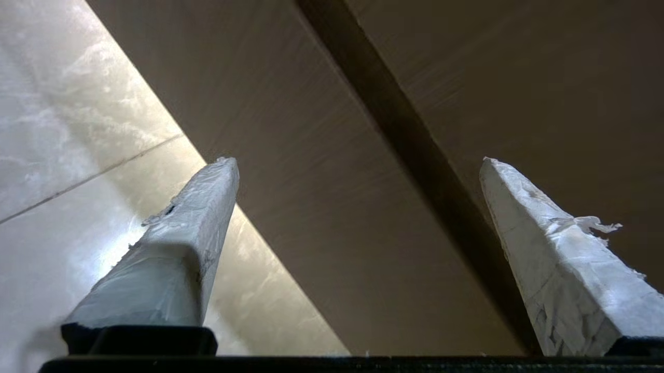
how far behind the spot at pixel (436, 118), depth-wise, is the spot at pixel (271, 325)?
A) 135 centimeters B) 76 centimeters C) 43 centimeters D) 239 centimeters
C
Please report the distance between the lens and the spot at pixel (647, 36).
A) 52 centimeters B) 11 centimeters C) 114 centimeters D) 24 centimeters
B
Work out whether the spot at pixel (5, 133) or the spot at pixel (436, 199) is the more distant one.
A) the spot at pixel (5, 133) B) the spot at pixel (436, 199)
A
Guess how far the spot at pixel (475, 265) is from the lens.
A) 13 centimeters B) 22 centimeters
B
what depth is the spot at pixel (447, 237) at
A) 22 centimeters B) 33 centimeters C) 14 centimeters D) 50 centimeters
A
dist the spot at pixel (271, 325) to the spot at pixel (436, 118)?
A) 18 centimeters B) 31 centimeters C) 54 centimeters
C
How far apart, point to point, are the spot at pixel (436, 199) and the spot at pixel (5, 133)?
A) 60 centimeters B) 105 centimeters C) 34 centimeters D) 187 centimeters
A
